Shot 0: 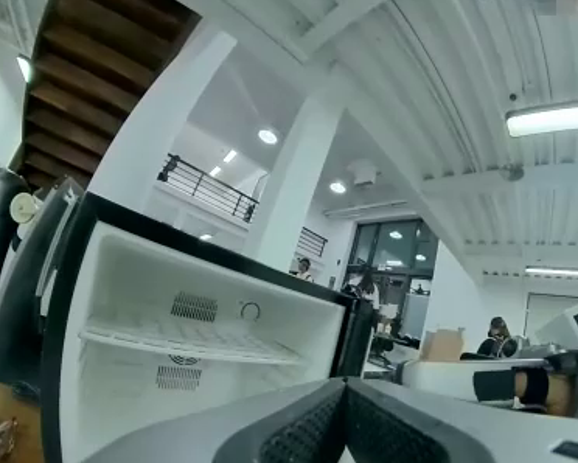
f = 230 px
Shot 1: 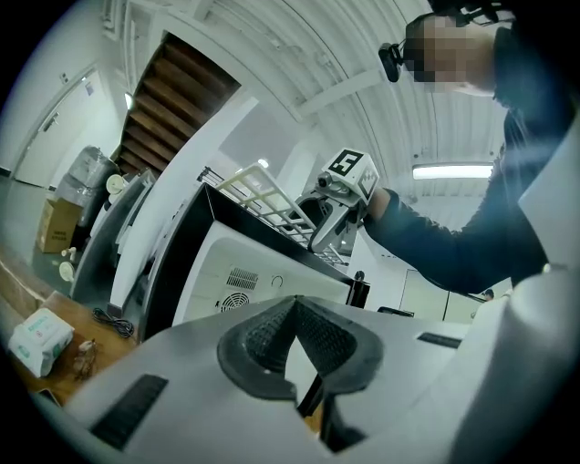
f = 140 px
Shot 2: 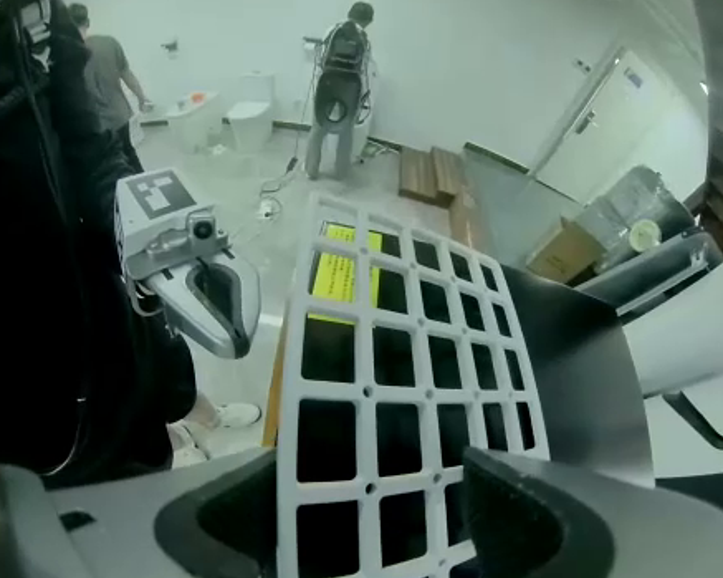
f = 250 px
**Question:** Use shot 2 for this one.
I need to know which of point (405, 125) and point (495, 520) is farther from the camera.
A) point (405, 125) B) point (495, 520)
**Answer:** A)

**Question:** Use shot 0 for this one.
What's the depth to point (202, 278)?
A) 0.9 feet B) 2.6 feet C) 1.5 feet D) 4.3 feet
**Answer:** C)

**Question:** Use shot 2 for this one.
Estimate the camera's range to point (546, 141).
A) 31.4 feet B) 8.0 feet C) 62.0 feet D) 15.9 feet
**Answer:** B)

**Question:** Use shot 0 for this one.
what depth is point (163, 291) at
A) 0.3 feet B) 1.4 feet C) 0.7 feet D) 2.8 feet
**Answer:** B)

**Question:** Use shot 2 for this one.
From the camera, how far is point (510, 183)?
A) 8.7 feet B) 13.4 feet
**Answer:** A)

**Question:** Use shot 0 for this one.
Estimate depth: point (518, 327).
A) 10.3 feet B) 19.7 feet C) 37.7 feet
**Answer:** A)

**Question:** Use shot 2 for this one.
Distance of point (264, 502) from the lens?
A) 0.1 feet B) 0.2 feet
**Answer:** B)

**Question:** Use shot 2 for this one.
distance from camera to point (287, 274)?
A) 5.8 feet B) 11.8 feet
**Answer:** A)

